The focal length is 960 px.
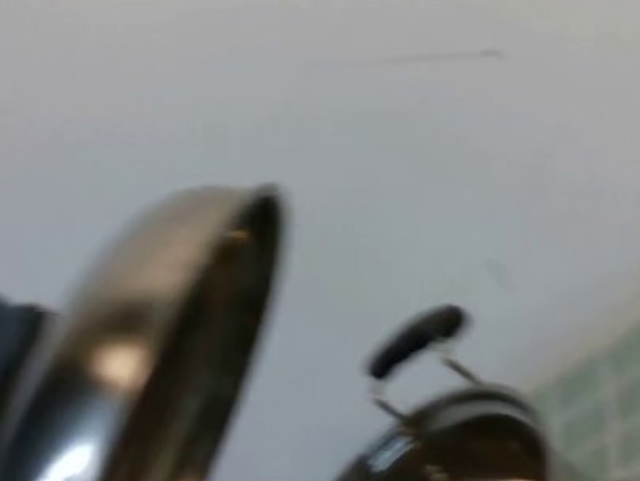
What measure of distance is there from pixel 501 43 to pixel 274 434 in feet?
1.287

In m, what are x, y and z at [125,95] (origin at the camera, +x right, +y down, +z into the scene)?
(-0.131, -0.098, 0.650)

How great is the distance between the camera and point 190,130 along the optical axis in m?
0.662

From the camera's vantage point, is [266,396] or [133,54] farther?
[266,396]

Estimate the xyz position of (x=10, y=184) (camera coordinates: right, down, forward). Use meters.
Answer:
(-0.225, -0.041, 0.692)

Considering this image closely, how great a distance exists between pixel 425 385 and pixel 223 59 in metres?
0.314

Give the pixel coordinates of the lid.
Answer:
(138, 418)

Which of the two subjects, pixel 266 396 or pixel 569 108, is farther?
pixel 266 396

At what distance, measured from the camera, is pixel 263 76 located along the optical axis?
2.087ft

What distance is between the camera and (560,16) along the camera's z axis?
1.963ft

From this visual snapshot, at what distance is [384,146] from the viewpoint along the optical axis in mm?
658

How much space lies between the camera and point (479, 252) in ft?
2.289

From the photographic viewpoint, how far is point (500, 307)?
722mm

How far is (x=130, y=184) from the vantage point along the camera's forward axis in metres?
0.687

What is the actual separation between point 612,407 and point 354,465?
0.541 ft

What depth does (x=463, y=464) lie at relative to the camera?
0.529 meters

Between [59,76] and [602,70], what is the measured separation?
13.82 inches
